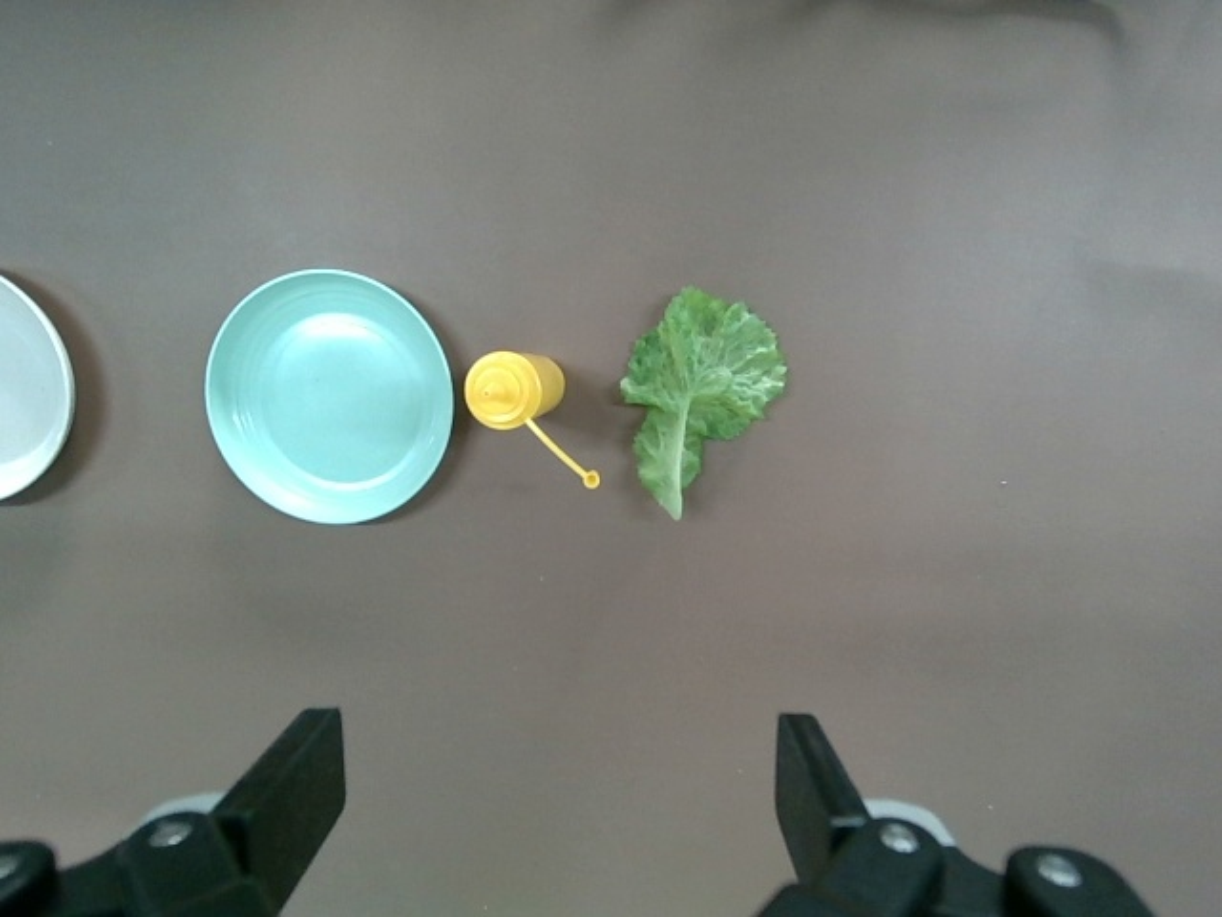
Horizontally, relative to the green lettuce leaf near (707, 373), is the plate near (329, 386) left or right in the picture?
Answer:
left
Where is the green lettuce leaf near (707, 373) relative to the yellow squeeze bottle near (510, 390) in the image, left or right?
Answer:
right
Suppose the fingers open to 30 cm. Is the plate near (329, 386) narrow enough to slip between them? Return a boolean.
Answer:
true
